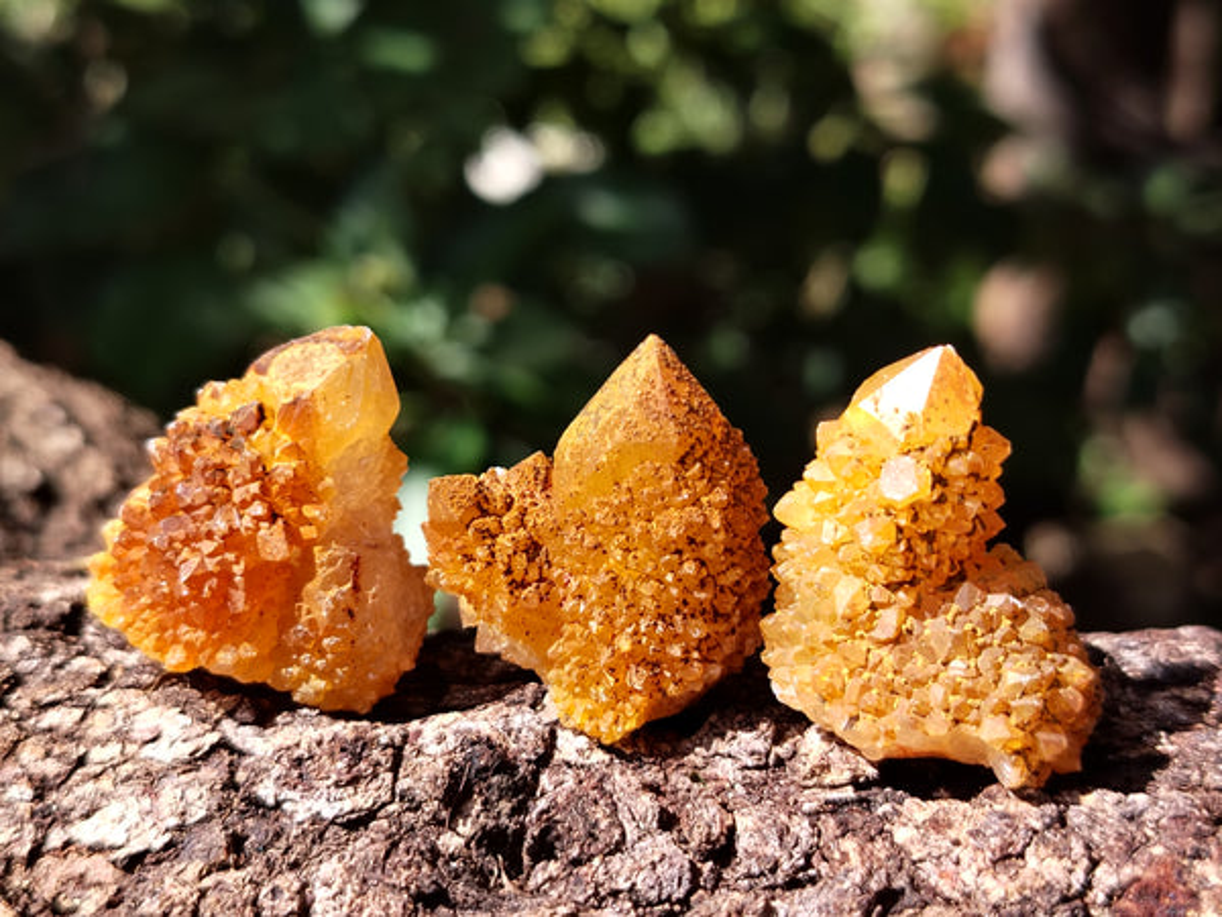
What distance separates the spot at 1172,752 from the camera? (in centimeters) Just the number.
18.1

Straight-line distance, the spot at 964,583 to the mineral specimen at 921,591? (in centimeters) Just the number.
0.4

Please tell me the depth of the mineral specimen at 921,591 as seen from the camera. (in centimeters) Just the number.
17.4

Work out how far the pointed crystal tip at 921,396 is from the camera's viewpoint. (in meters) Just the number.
0.171

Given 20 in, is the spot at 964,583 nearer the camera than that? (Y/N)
Y.

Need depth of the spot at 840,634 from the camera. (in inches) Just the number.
6.9

